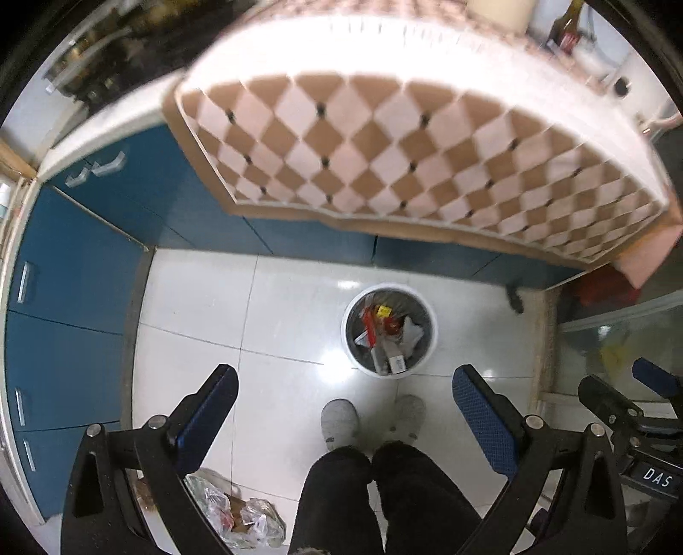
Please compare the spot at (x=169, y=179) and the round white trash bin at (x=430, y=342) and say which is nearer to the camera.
The spot at (x=169, y=179).

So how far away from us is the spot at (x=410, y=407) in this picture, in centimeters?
81.1 centimeters.

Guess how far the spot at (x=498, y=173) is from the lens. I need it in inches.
11.8 inches.

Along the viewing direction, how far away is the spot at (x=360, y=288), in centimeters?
95.3 centimeters.

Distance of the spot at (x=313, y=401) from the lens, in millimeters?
869 millimeters.

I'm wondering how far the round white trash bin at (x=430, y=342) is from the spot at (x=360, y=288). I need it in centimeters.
37.1 centimeters.

